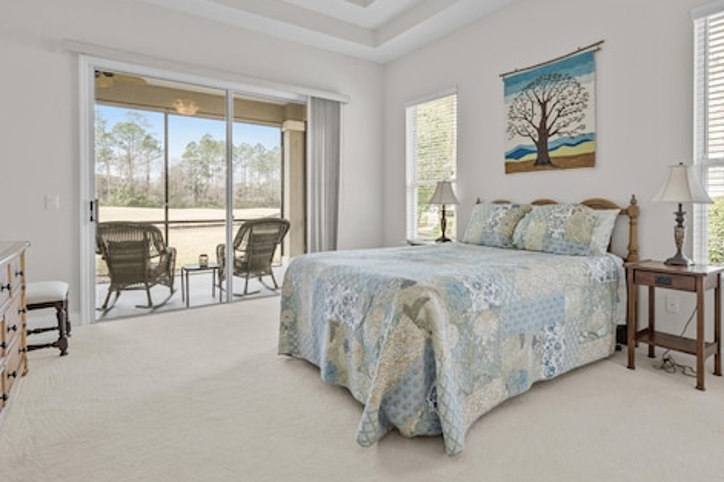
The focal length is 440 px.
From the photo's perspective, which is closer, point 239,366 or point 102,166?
point 239,366

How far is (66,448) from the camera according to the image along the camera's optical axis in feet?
6.66

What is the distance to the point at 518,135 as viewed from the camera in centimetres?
378

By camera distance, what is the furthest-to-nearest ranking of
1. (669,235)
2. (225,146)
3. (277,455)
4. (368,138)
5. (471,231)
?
(368,138) > (225,146) > (471,231) > (669,235) > (277,455)

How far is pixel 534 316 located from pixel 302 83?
12.4 feet

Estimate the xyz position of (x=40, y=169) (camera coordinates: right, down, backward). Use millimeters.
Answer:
(-2589, -598, -3785)

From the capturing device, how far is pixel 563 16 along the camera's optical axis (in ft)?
11.0

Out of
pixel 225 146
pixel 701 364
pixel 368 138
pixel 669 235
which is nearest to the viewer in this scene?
pixel 701 364

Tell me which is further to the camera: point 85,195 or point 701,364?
point 85,195

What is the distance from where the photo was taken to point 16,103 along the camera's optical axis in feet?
12.0

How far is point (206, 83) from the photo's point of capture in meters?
4.43

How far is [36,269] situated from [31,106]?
132cm

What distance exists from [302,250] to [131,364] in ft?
7.80

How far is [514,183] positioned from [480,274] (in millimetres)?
1977

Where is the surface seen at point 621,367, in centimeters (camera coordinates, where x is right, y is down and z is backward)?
(164, 79, -267)

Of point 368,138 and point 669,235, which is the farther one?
point 368,138

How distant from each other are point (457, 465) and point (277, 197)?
3.74 m

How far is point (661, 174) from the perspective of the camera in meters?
2.80

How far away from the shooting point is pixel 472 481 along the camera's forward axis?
5.42 ft

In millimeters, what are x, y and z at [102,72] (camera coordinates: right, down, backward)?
(-2283, -1506, -4017)

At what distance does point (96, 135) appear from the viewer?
403 centimetres

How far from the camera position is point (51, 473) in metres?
1.86

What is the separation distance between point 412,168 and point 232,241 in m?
2.21
